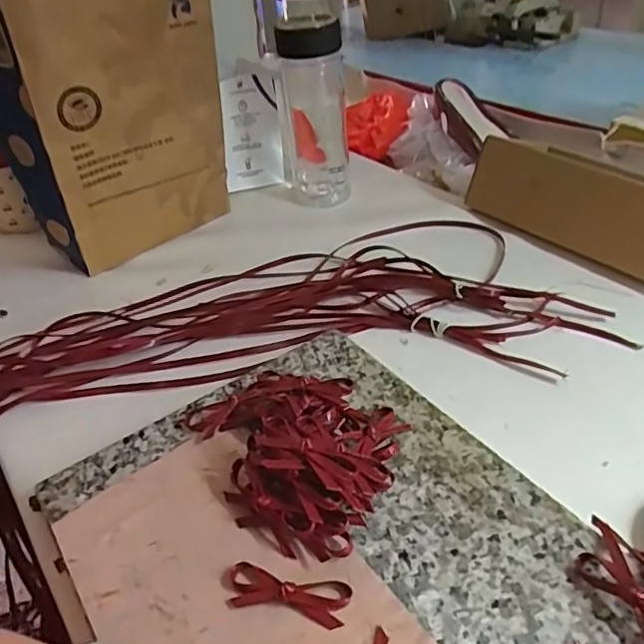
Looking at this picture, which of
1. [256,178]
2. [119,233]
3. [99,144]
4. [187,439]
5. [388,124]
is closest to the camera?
[187,439]

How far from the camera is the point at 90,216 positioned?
663 mm

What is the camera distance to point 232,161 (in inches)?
33.00

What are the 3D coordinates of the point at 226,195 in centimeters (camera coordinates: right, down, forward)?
(-12.7, -16.8, 78.1)

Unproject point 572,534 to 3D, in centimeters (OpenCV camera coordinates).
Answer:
(15.8, 13.4, 36.9)

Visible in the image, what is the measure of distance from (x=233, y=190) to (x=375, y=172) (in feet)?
0.692

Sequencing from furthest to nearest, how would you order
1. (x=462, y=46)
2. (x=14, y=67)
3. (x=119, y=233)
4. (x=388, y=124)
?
(x=462, y=46) > (x=388, y=124) > (x=119, y=233) > (x=14, y=67)

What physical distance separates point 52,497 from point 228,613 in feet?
0.541

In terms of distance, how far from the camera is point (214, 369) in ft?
1.818

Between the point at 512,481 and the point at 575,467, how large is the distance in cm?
6.9

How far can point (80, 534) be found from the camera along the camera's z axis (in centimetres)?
39.7

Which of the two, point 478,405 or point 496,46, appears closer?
point 478,405

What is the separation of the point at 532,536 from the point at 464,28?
3.998ft

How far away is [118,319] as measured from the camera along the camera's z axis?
0.605 metres

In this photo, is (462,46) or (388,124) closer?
(388,124)

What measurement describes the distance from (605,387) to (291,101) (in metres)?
0.507

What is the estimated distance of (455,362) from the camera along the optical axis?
1.757 ft

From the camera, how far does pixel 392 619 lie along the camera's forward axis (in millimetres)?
337

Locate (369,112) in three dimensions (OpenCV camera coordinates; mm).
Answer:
(85, -376, 1051)

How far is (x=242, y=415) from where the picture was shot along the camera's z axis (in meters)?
0.459

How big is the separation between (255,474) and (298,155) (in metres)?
0.583

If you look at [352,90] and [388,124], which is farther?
[352,90]

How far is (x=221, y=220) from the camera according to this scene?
78.7cm
